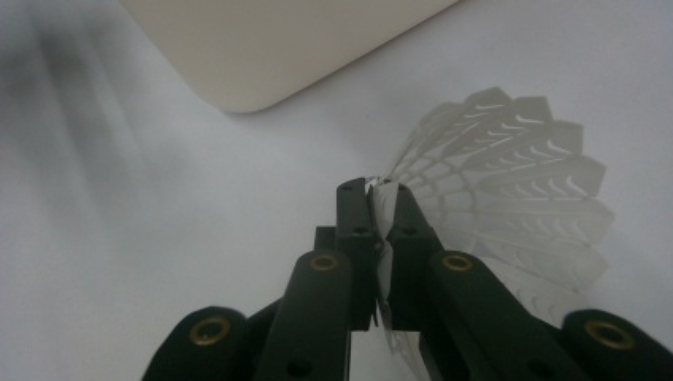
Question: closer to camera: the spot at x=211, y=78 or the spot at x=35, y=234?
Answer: the spot at x=211, y=78

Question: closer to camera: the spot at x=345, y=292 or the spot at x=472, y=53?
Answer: the spot at x=345, y=292

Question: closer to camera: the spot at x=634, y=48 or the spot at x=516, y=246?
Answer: the spot at x=516, y=246

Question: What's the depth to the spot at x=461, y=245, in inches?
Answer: 6.3 in

